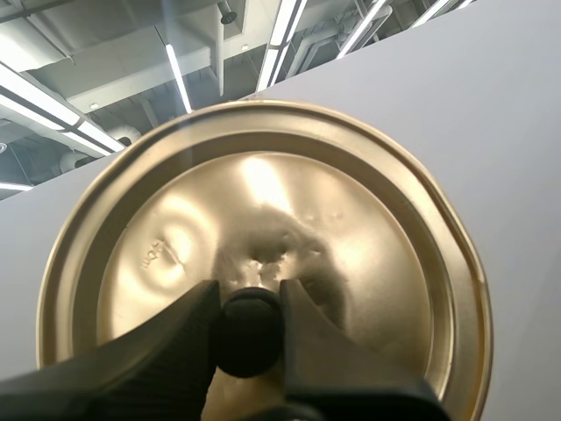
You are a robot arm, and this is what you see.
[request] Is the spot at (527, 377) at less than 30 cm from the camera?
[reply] No
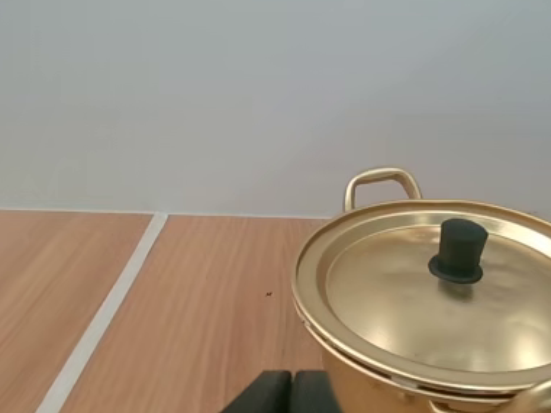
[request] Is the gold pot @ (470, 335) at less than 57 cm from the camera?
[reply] Yes
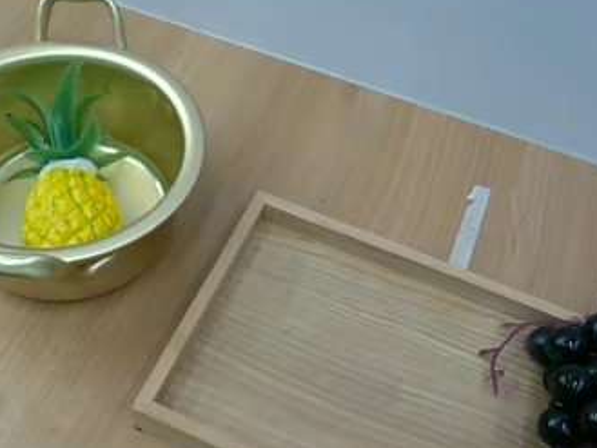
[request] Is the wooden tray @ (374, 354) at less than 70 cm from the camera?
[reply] Yes
